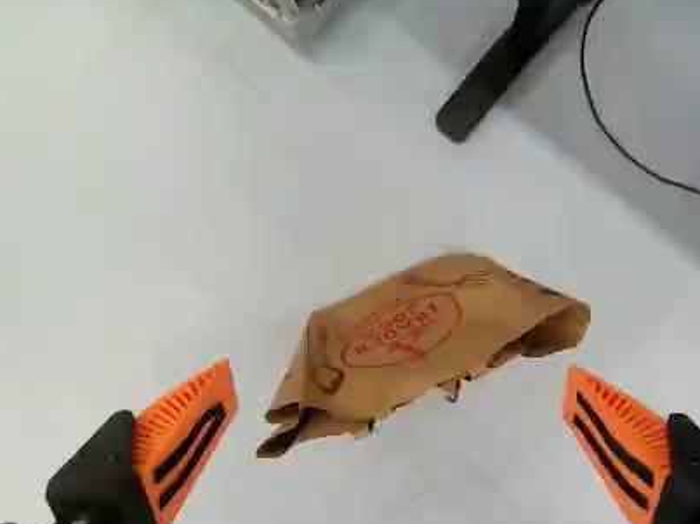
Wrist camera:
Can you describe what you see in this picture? A crumpled brown paper item with red printing lies on a white surface between two gripper fingers, with a black bar-shaped object and a thin dark cable near the top right.
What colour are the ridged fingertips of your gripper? Orange with black
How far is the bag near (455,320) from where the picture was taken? 506 mm
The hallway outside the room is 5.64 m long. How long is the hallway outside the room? 5.64 m
